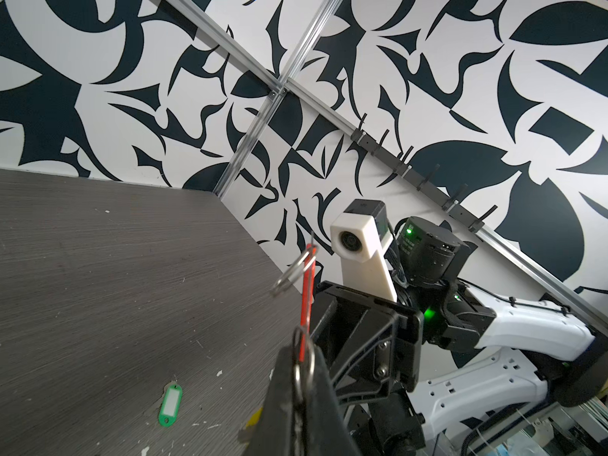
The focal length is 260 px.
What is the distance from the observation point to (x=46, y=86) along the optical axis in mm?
444

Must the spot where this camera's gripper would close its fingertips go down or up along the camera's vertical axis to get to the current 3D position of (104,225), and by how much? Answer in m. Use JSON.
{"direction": "up", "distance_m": 0.053}

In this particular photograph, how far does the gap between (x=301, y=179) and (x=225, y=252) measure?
1.103ft

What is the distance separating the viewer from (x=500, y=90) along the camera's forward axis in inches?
24.39

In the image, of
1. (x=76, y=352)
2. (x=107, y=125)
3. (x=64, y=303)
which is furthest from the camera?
(x=107, y=125)

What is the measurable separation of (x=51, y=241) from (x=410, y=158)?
2.601 feet

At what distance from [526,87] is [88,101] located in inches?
38.32

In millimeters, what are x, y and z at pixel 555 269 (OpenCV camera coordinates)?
(566, 88, 592)

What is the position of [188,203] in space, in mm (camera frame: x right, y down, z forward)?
(-351, -72, 761)

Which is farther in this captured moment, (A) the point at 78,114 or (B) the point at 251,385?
(A) the point at 78,114

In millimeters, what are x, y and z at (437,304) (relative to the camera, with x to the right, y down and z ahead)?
(149, 79, 292)

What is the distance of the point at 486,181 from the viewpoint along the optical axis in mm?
638

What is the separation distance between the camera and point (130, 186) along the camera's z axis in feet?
2.10

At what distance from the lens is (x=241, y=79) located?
74.1 centimetres

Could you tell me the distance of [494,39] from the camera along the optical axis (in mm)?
619

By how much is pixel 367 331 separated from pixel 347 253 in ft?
0.19

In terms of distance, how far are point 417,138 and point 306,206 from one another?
368 mm

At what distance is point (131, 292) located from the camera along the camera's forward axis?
0.43m

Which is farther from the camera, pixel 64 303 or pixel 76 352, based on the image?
pixel 64 303

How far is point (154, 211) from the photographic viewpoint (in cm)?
62.7

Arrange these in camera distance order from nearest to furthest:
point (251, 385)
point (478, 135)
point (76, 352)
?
point (76, 352) < point (251, 385) < point (478, 135)

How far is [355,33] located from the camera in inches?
29.91

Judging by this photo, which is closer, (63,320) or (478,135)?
(63,320)

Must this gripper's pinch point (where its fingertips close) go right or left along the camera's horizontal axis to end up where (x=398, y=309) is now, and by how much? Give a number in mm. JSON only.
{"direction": "right", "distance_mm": 83}

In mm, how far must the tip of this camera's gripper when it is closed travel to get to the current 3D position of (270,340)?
499

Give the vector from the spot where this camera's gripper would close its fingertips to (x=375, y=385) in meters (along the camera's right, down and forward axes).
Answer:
(0.058, 0.066, 0.107)

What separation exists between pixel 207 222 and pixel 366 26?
0.72m
